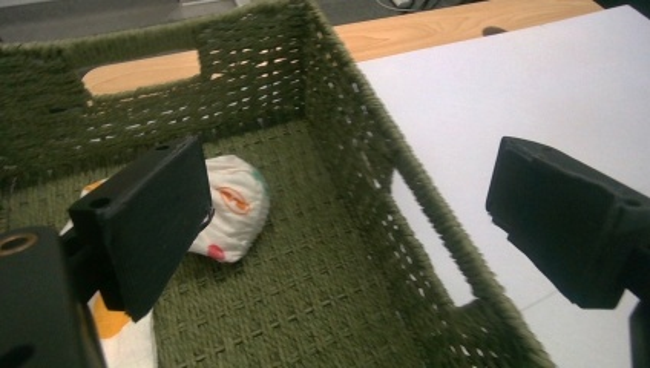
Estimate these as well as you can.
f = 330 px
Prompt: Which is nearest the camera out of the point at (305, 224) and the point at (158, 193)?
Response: the point at (158, 193)

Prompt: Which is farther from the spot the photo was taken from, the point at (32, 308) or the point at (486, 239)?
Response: the point at (486, 239)

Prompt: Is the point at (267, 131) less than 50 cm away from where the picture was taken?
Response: yes

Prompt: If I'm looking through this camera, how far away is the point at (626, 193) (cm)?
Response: 6.2 cm

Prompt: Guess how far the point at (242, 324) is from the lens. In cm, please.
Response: 22.6 cm

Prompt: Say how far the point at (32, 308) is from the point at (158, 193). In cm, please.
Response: 3.1 cm

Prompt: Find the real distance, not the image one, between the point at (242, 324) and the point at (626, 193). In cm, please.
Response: 21.9 cm

